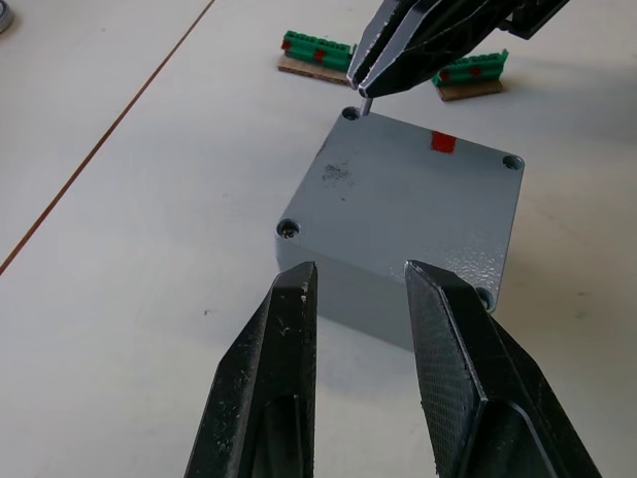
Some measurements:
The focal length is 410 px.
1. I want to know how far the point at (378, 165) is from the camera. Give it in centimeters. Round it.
16 centimeters
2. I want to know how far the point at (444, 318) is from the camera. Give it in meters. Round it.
0.07 meters
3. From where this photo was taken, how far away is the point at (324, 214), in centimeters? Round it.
14 centimeters
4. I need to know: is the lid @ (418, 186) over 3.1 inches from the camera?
Yes
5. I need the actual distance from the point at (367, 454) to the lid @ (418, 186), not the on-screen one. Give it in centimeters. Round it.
10 centimeters
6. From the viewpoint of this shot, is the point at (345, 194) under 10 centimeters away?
No
